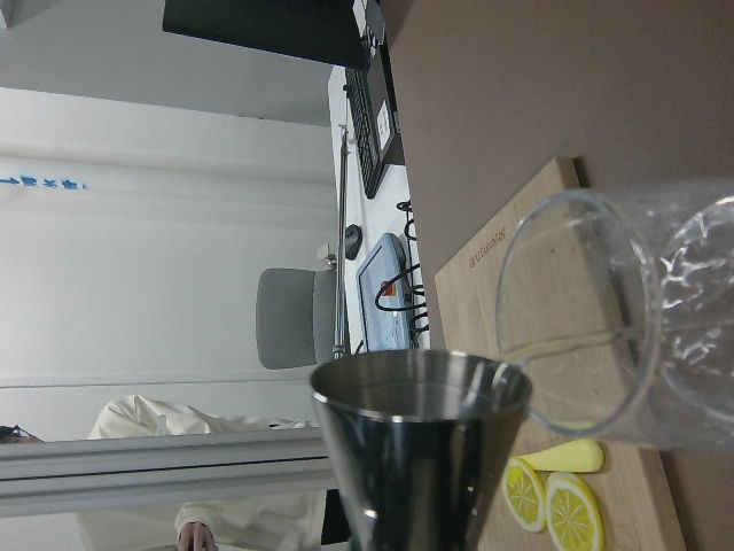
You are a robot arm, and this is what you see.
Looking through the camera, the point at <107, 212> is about 266 centimetres away.
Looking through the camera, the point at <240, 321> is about 267 centimetres away.
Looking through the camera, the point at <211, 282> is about 270 centimetres away.
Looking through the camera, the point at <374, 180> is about 116 centimetres away.
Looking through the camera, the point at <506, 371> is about 21 centimetres away.
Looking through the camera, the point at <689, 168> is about 32 centimetres away.
